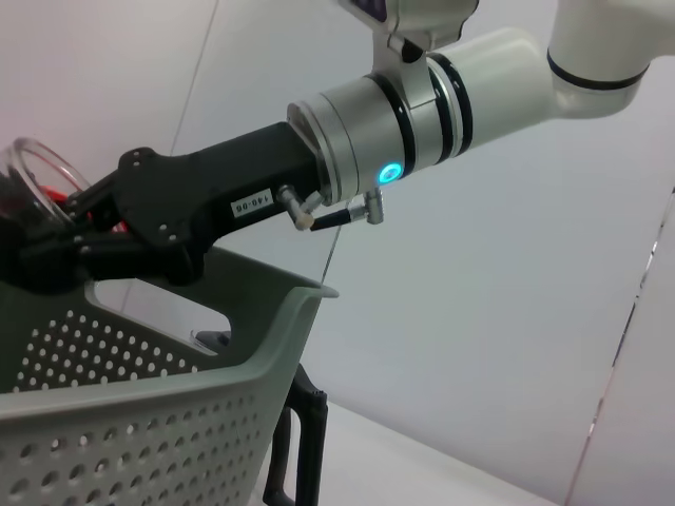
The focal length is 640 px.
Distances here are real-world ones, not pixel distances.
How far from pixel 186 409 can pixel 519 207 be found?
0.66 metres

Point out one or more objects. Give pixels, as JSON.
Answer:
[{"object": "glass teacup", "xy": [37, 174]}]

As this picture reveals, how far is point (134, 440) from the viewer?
212mm

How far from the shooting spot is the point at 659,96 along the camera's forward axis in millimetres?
766

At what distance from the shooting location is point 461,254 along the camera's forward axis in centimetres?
83.6

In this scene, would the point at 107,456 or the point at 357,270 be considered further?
the point at 357,270

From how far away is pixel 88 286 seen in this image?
0.42 meters

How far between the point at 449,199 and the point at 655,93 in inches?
10.54

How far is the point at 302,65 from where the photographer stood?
70.8 cm

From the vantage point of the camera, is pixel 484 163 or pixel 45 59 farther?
pixel 484 163

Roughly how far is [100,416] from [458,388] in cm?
68.8

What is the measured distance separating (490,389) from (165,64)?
1.792ft

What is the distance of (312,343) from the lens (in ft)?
2.97

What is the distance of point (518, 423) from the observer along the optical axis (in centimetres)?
80.1

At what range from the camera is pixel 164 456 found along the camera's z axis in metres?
0.23

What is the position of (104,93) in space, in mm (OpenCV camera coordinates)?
(-175, -127, 502)

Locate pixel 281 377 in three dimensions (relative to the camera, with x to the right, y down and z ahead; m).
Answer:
(-0.024, 0.058, 0.307)

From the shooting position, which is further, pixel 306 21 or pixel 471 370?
pixel 471 370
